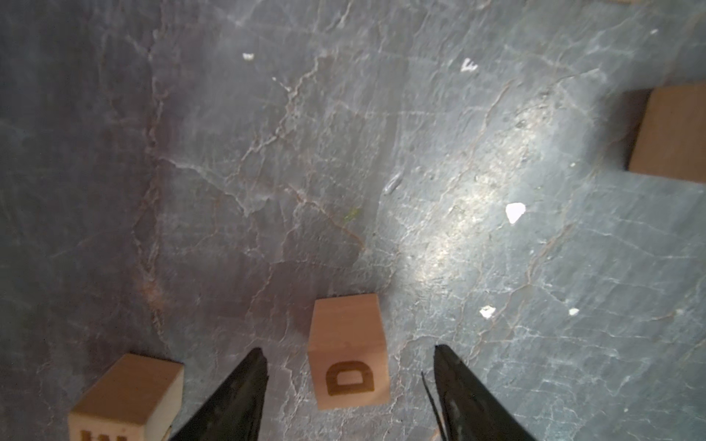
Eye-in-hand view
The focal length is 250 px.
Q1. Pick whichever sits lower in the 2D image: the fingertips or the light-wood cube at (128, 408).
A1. the light-wood cube at (128, 408)

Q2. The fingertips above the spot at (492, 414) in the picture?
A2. yes

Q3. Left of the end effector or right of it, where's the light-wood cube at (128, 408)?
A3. left

